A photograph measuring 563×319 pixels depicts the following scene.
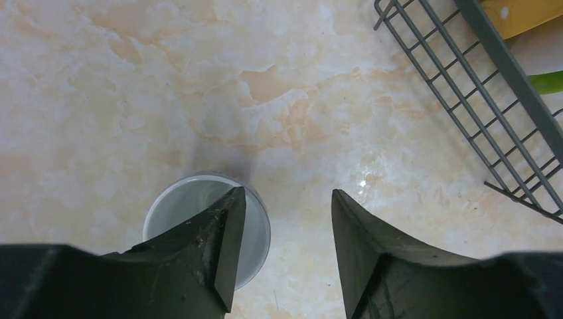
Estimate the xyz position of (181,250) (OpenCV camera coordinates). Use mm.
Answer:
(-26, 22, 71)

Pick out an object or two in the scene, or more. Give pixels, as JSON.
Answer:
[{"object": "grey mug", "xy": [179, 207]}]

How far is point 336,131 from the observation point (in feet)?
0.814

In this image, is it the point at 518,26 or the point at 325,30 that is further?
the point at 325,30

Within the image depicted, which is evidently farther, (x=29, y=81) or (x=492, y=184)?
(x=492, y=184)

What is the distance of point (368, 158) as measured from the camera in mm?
253

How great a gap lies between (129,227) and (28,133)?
0.349 feet

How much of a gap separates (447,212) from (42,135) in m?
0.352

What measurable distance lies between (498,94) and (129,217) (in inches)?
13.43

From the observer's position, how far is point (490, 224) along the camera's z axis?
27.0 cm

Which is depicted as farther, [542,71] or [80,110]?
[80,110]

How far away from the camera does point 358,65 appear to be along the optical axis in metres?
0.246

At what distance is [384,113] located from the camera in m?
0.251

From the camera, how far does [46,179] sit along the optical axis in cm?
22.7

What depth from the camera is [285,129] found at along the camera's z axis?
244 millimetres

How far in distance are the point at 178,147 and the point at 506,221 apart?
0.309 metres

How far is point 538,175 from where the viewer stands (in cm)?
18.9

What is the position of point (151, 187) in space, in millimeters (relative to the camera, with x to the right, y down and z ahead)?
(-111, 23, 235)
